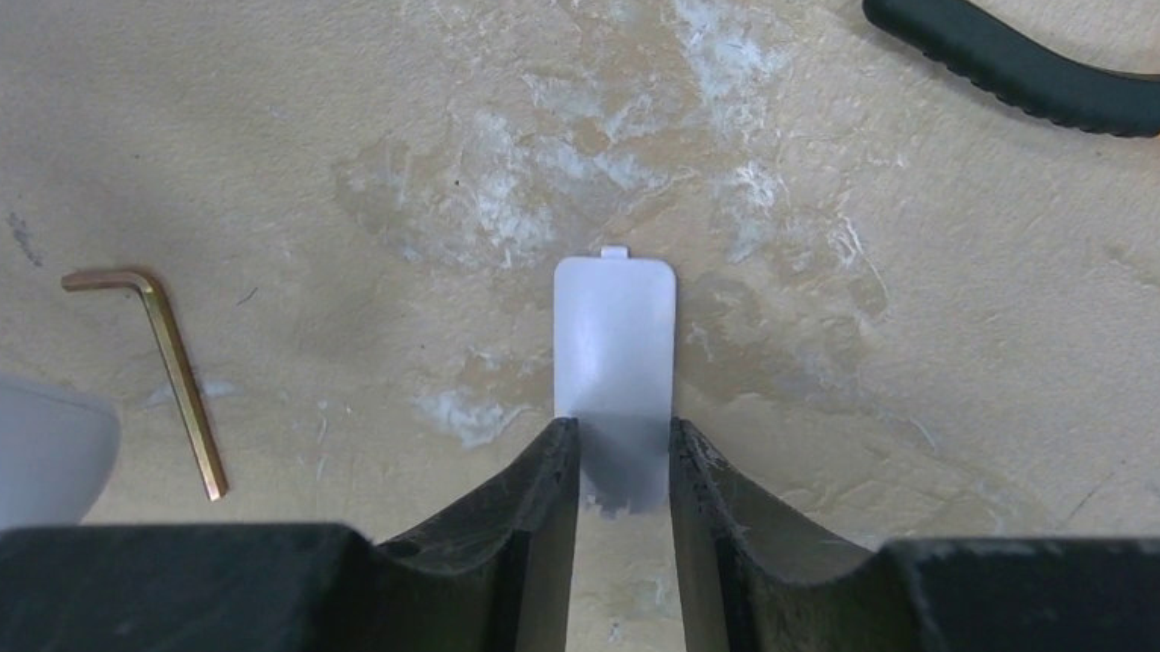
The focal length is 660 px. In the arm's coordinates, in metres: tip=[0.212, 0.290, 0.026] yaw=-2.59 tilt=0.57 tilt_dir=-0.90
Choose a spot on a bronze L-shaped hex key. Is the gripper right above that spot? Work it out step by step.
Bronze L-shaped hex key: pixel (167, 359)
Where the gripper would land: (625, 425)
Error right in the picture ≈ -0.112 m
Error up in the picture ≈ 0.013 m
Picture right, in the arm's axes = (cos(yaw), sin(yaw)) = (cos(-2.59), sin(-2.59)) = (-0.852, -0.524)
Picture up, in the arm's axes = (-sin(yaw), cos(yaw)) = (0.524, -0.852)
Move = error right × picture right + error up × picture up = -0.112 × (-0.852, -0.524) + 0.013 × (0.524, -0.852) = (0.102, 0.048) m
New position = tip + move = (0.212, 0.290) + (0.102, 0.048) = (0.314, 0.338) m
Distance to move = √(0.102² + 0.048²) = 0.113 m
Lined up (within 0.02 m)? 0.113 ≥ 0.02, so no
